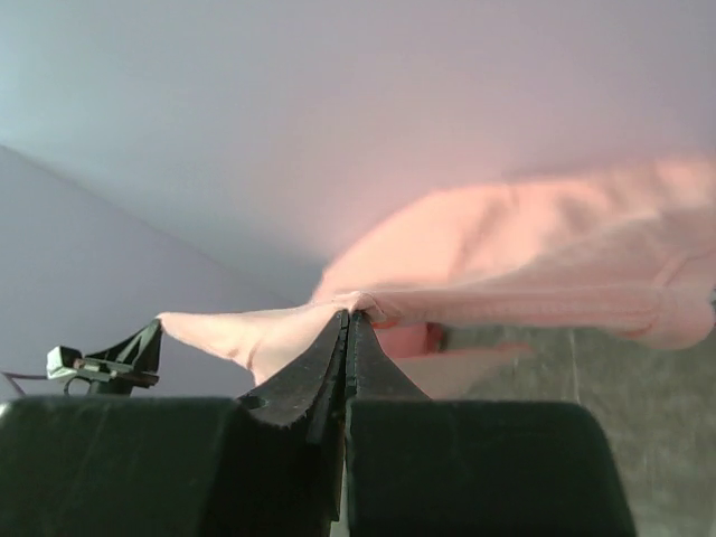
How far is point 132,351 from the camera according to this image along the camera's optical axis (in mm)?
646

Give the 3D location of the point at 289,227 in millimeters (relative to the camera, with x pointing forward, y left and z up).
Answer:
(739, 131, 65)

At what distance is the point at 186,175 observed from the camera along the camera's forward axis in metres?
0.691

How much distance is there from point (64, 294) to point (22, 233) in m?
0.124

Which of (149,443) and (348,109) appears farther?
(348,109)

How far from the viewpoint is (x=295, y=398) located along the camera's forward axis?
0.077 meters

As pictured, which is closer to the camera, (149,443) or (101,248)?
(149,443)

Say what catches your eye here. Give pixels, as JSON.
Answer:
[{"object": "shirt", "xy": [537, 257]}]

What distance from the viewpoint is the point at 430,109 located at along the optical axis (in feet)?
1.465

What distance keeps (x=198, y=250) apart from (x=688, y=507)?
89.3 centimetres

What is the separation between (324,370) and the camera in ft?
0.303

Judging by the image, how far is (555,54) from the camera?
0.362 meters

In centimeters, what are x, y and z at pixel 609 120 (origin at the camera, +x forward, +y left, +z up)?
(39.8, -22.1, 13.4)

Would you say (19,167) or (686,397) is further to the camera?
(19,167)

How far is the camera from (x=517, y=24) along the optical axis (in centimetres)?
35.1

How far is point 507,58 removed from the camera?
377mm

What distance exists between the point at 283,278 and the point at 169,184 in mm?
301

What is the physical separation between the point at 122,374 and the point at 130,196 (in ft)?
1.160
